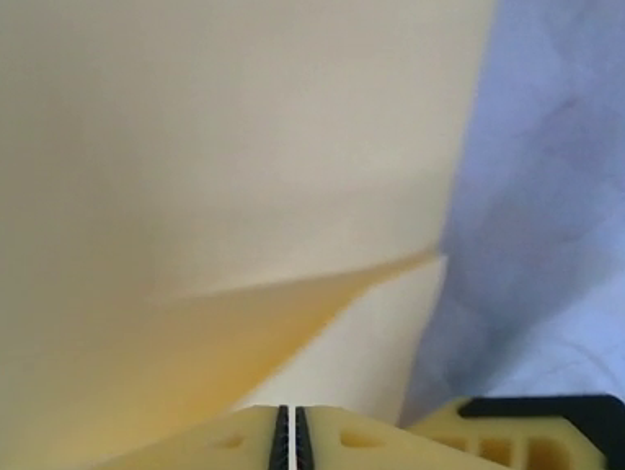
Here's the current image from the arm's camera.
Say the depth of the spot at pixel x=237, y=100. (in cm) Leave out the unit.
9.3

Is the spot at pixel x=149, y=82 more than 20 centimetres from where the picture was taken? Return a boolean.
False

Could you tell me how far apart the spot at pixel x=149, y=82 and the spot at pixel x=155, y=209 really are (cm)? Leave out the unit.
1.9

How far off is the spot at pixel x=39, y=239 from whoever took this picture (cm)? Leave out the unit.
8.4

